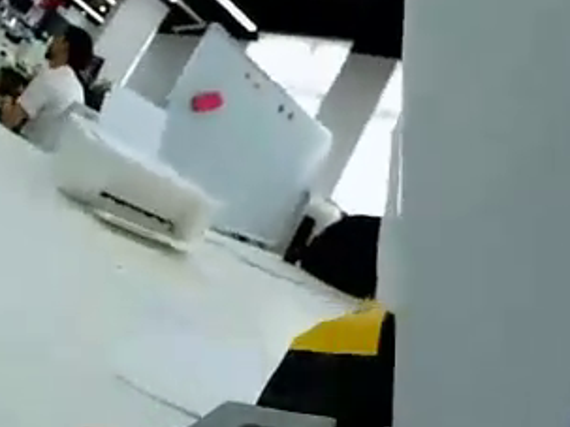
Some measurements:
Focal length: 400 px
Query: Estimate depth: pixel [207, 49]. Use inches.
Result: I'd say 47.5 inches.
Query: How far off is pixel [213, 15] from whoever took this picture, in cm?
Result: That's 472.3 centimeters.
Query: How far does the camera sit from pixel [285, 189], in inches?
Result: Estimated at 68.3 inches.
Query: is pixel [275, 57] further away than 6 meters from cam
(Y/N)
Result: N
